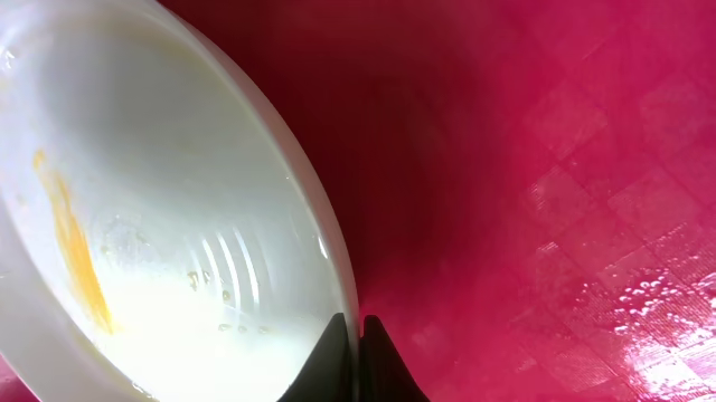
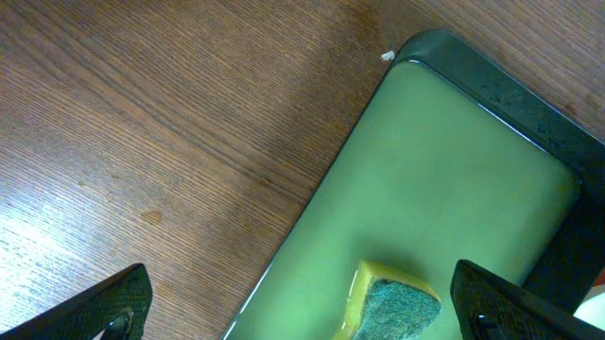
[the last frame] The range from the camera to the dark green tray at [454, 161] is 0.22 m.
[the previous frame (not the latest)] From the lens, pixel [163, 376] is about 0.14 m away.
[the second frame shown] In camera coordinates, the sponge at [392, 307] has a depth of 0.20 m.
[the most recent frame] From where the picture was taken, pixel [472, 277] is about 0.08 m away.
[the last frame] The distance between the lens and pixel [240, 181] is 0.21 m.
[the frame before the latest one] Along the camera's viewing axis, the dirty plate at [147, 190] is 0.11 m out.
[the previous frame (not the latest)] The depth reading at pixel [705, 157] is 0.07 m.
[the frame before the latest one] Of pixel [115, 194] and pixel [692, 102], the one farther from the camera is pixel [115, 194].
